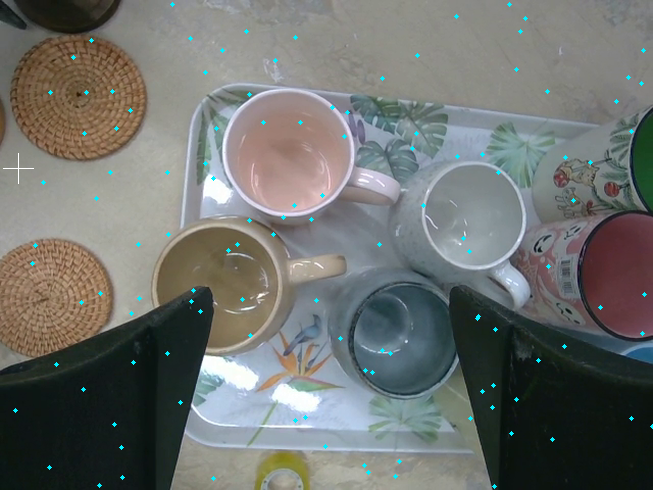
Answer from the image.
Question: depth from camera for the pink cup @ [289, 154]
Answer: 341 mm.

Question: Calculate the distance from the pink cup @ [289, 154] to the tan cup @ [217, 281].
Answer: 122 mm.

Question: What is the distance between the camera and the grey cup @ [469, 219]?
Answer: 361 mm.

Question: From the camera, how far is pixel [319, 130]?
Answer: 300 mm.

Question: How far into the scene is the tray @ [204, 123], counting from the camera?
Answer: 344 mm.

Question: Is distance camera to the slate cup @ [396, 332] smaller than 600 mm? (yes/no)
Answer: Yes.

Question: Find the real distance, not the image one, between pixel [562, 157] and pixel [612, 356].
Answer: 316 mm.

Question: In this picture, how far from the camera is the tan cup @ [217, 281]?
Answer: 331 mm.

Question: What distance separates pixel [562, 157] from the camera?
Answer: 345 mm.

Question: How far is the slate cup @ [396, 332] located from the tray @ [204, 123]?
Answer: 246 mm.

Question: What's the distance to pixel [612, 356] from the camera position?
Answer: 82 mm.

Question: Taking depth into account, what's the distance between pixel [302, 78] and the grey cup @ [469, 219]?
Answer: 199 mm.

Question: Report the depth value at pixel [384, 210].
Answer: 362 mm.

